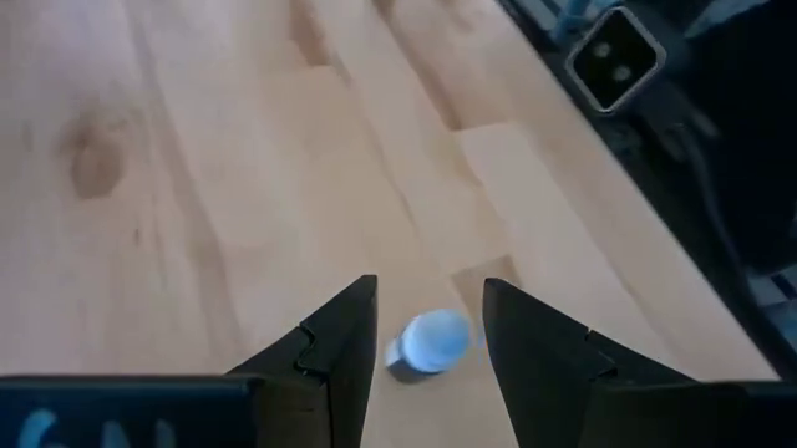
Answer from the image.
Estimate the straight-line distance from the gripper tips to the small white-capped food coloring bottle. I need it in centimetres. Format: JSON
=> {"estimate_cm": 1.6}
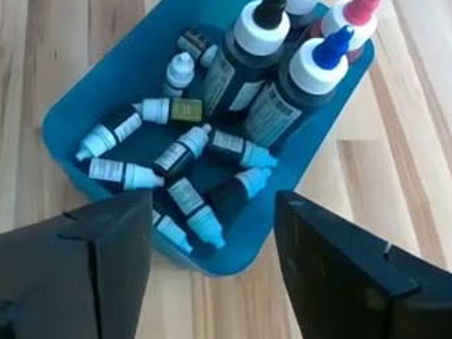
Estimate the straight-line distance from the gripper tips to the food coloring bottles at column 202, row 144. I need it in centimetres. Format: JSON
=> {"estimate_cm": 17.4}
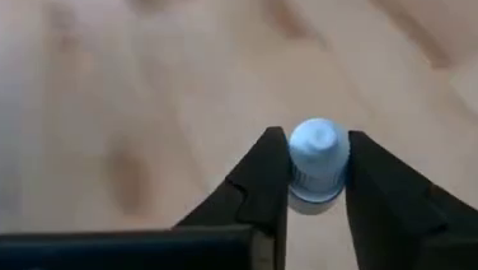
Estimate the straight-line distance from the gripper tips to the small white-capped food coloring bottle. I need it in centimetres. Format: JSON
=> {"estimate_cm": 1.9}
